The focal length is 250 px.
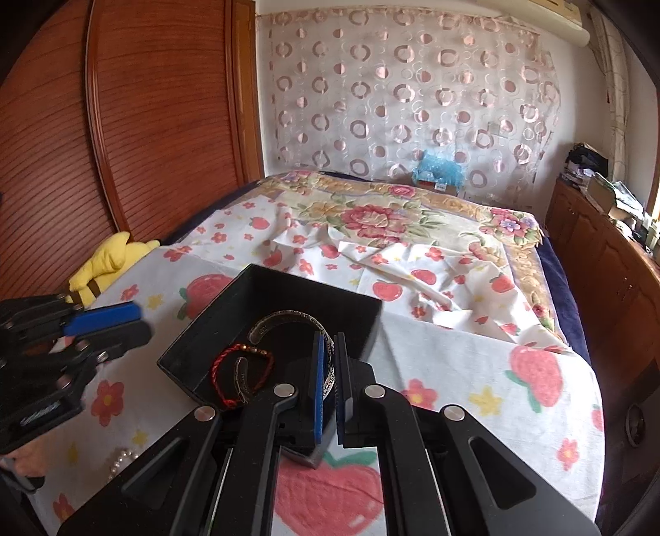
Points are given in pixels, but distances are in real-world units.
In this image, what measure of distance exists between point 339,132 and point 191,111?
1.266m

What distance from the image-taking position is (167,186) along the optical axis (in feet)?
2.651

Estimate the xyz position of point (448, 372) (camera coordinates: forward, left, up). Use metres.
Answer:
(0.198, -0.106, -0.084)

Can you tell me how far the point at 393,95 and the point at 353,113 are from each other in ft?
1.114

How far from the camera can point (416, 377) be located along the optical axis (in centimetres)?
19.7

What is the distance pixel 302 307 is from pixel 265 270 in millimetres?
47

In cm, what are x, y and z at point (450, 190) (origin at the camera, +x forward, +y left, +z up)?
(153.2, -83.6, 60.2)

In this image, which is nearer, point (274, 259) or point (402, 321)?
point (402, 321)

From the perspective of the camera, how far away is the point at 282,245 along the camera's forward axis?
732 mm

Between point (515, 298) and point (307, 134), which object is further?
point (307, 134)

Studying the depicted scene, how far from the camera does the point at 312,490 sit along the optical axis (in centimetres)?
12.9

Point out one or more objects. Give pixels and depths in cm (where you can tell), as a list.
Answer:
- pearl necklace [122, 459]
- black open box [231, 305]: 21.4 cm
- silver cuff bangle [288, 319]
- wooden wardrobe [123, 123]
- yellow plush toy [107, 264]
- red cord bracelet [225, 363]

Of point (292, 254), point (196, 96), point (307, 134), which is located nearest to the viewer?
point (292, 254)

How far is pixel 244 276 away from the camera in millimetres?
223

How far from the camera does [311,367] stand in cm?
9.4

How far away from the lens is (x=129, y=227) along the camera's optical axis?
688 mm

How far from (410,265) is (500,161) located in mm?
1429

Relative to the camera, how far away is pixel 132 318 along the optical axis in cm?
13.0
